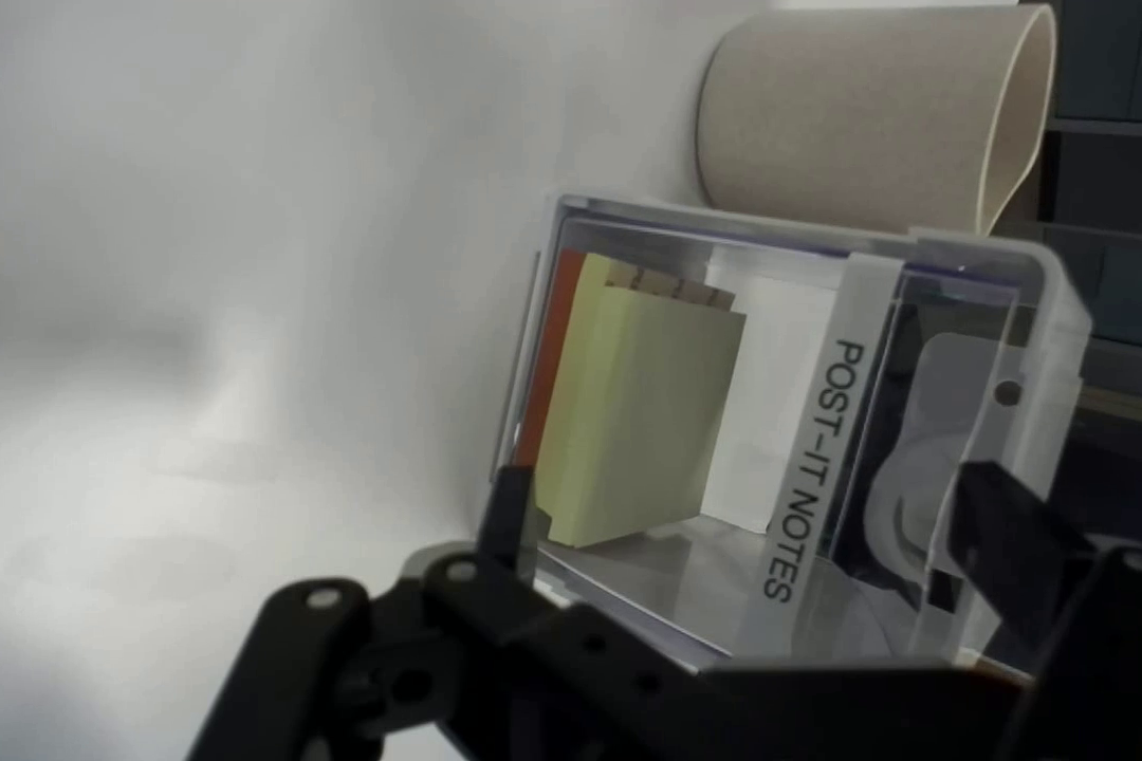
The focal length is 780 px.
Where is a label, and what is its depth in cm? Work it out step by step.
Pixel: (847, 355)
Opposite edges: (791, 450), (843, 465)
Apparent size = sqrt((843 - 791)^2 + (465 - 450)^2) = 54 px
Physical size ≈ 1.2 cm
Distance from the camera = focal length * physical size / apparent size = 780 * 1.2 / 54 = 17.3 cm
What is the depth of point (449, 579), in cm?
11.2
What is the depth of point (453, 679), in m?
0.115
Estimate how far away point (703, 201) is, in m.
0.303
